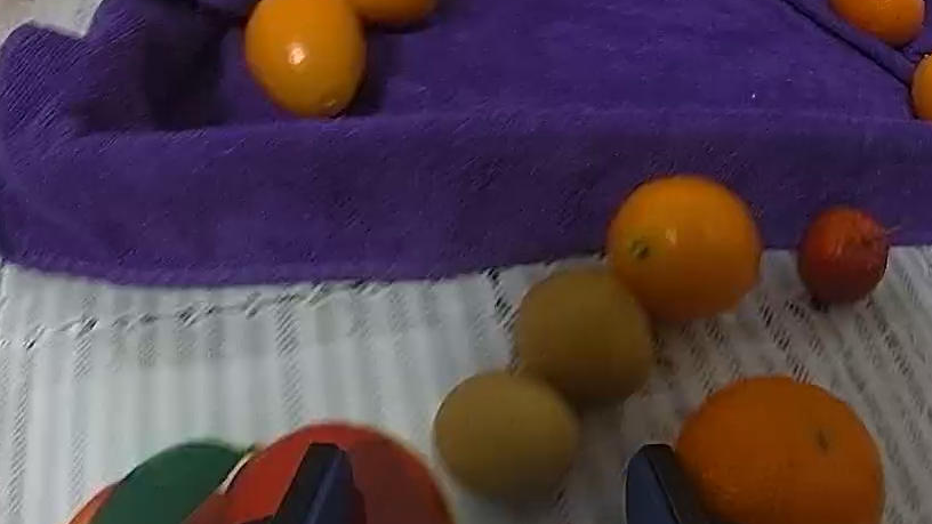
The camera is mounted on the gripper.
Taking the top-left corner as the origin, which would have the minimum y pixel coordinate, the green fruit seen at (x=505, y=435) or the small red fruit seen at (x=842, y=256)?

the small red fruit

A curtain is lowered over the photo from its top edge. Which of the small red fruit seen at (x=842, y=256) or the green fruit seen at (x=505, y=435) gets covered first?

the small red fruit

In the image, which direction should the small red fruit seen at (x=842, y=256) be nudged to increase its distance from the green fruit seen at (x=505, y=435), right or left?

right

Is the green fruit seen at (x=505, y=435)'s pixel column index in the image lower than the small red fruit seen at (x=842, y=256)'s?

yes

